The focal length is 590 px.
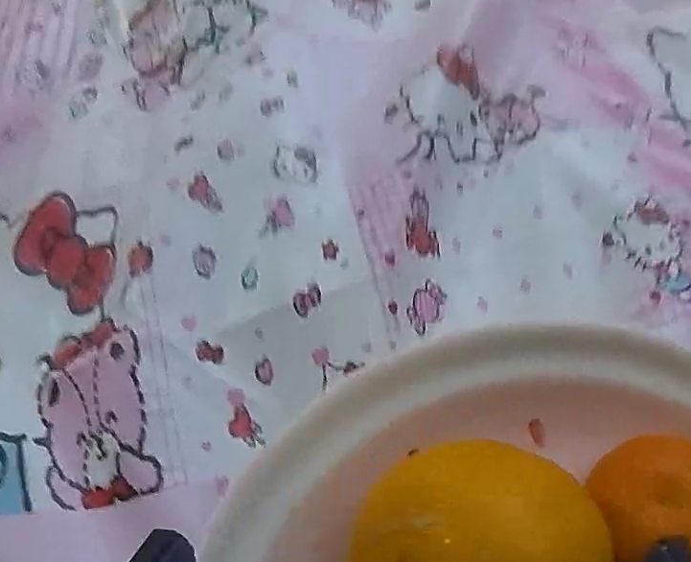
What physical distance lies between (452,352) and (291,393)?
5.0 cm

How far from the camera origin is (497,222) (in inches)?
7.65

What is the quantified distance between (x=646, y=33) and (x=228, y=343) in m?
0.235

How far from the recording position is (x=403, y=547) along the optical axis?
0.367 ft

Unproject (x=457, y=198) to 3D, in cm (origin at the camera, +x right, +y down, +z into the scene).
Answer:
(3.8, -2.9, 19.9)

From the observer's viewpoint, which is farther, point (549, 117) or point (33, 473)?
point (549, 117)

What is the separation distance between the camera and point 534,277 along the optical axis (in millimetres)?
183

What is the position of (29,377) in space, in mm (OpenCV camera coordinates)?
(-108, 28, 179)

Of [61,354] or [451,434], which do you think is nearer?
[451,434]

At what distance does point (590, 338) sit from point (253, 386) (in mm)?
100

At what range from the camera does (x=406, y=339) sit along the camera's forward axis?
0.175 meters

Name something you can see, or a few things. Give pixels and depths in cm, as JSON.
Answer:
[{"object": "smaller tangerine", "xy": [668, 506], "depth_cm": 11.9}]

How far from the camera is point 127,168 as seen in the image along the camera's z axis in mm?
227

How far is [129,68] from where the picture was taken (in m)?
0.275

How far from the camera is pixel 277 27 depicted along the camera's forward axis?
0.250 metres

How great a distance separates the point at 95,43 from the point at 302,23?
124 millimetres

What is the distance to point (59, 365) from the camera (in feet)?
0.592

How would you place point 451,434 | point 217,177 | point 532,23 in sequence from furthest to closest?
point 532,23 → point 217,177 → point 451,434
